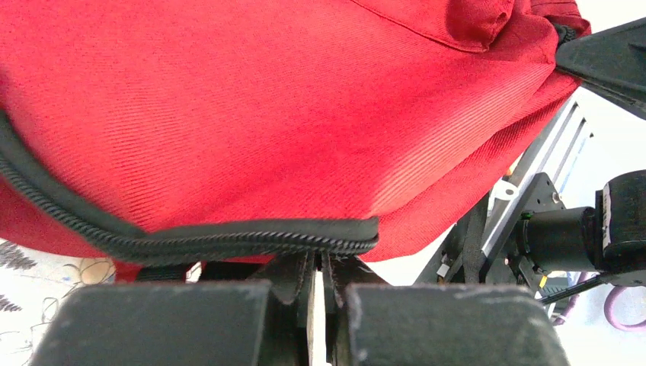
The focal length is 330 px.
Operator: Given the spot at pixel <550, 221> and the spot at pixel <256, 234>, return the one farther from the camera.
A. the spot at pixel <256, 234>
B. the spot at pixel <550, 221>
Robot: B. the spot at pixel <550, 221>
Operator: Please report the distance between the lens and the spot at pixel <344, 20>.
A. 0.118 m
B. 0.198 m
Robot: B. 0.198 m
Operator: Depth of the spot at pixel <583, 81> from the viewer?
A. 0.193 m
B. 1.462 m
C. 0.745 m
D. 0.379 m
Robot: A. 0.193 m
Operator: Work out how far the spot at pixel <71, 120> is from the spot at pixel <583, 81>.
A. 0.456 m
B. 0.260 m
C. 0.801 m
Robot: B. 0.260 m
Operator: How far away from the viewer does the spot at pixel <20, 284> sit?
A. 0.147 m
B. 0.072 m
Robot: A. 0.147 m
